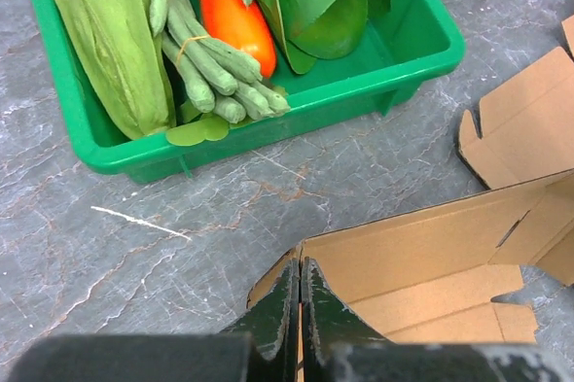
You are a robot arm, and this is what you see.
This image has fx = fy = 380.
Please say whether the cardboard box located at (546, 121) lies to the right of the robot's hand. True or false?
true
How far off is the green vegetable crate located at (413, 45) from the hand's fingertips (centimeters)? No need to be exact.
approximately 21 cm
